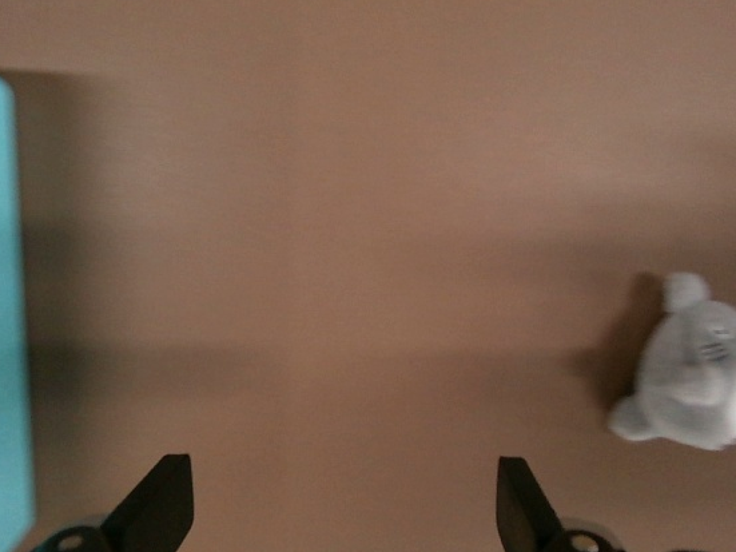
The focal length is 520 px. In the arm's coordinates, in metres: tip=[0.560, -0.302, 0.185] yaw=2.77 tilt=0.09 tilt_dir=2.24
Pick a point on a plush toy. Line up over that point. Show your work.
Plush toy: at (707, 388)
Spot straight below the gripper: (340, 345)
Gap right in the image ≈ 0.217 m
Gap up in the image ≈ -0.019 m
Image right, in the arm's axes = (cos(yaw), sin(yaw)) = (cos(2.77), sin(2.77)) = (-0.932, 0.363)
Image up, in the arm's axes = (-sin(yaw), cos(yaw)) = (-0.363, -0.932)
Move = gap right × image right + gap up × image up = 0.217 × (-0.932, 0.363) + (-0.019) × (-0.363, -0.932) = (-0.195, 0.096) m
Goal = tip + move = (0.560, -0.302) + (-0.195, 0.096) = (0.365, -0.206) m
Distance to move = √((-0.195)² + 0.096²) = 0.217 m
Already lined up (within 0.02 m)? 0.217 ≥ 0.02, so no
